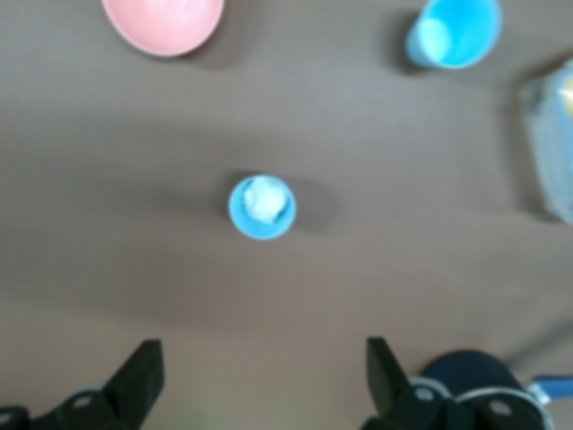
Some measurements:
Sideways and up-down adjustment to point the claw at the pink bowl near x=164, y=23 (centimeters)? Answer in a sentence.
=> The end effector points straight at the pink bowl near x=164, y=23 after shifting 13.7 centimeters left and 26.3 centimeters up.
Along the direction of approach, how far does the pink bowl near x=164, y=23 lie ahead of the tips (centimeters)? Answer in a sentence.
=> Looking down the gripper's axis, the fingertips are behind the pink bowl near x=164, y=23 by 28.6 centimeters.
